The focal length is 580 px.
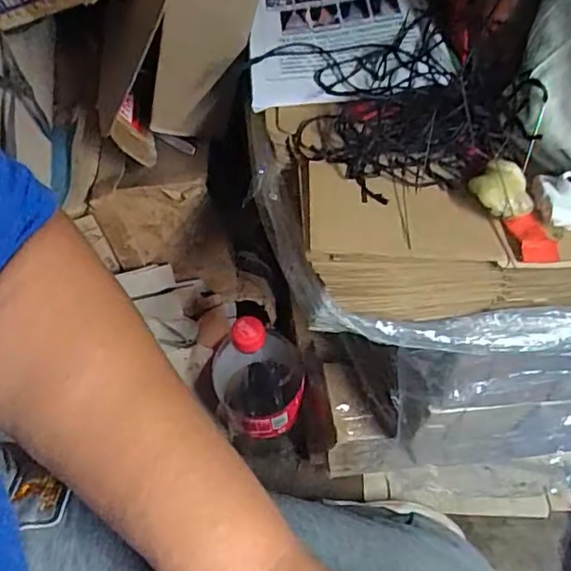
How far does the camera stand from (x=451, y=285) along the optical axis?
0.379m

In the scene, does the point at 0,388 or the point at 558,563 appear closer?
the point at 0,388

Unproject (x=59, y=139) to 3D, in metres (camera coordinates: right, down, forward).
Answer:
(-0.228, -0.147, 0.583)

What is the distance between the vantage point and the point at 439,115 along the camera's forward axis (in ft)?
1.343

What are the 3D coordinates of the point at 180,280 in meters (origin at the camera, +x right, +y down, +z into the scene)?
(-0.111, -0.005, 0.611)

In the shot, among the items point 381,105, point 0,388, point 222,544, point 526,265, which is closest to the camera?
point 222,544

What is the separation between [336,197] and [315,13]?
21.6cm

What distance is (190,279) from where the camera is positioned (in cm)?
61.2

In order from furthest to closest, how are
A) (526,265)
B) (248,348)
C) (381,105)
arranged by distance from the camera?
(248,348), (381,105), (526,265)

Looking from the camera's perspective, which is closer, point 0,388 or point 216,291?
point 0,388

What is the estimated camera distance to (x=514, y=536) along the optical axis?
0.705 metres

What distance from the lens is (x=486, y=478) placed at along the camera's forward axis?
74.5cm

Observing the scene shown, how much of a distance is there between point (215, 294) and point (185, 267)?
4.8 cm

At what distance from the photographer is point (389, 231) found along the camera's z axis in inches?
15.04

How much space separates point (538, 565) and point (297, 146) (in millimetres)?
584

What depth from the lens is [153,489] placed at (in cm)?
21.8

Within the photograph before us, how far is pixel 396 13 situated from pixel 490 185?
200 millimetres

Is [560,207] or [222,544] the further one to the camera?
[560,207]

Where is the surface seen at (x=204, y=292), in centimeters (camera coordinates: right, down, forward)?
(-8.7, 0.8, 62.5)

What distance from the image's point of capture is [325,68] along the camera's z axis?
1.476 feet

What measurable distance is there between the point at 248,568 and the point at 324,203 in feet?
0.800

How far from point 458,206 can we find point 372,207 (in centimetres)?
5.8

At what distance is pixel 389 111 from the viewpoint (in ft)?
1.361
